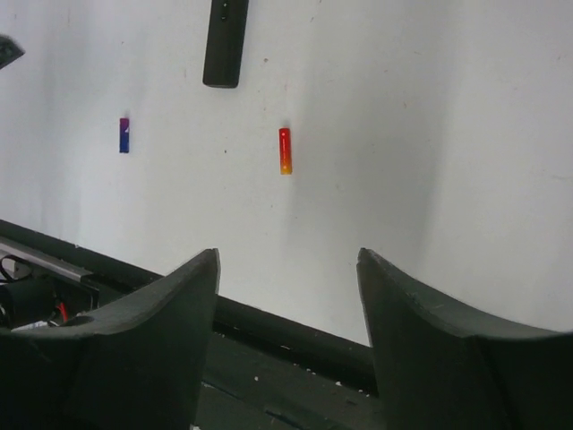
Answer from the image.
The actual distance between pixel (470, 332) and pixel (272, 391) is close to 33.3 centimeters.
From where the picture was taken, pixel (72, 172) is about 49.5 centimeters away.
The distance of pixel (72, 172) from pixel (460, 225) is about 50.2 centimeters.
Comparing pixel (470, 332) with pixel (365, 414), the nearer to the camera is pixel (470, 332).
